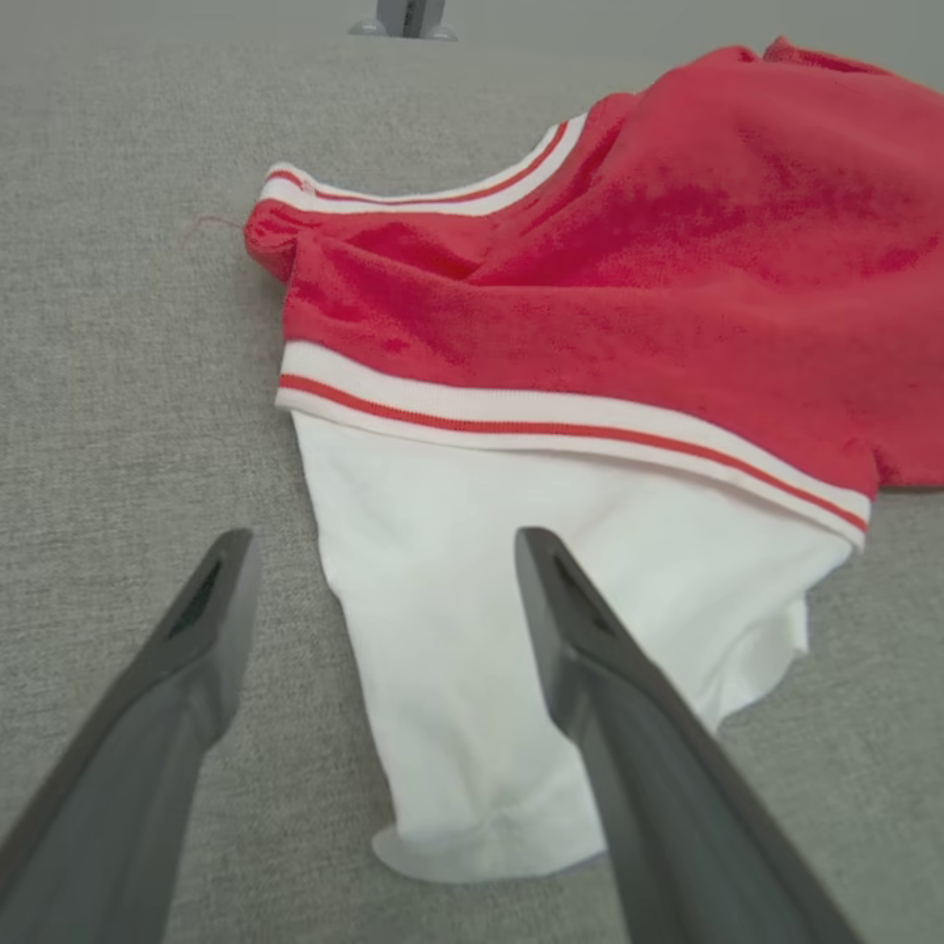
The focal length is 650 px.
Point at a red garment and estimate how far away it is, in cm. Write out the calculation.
Position in the image: (761, 293)
Opposite edges: (677, 68), (790, 504)
Span in pixels = sqrt((790 - 677)**2 + (504 - 68)**2) = 450 px
Physical span ~ 12.6 cm
Depth = focal length * physical span / span in pixels = 650 * 12.6 / 450 = 18.2 cm
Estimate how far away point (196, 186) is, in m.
0.214
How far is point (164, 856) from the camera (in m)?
0.069
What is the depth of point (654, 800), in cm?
6.3
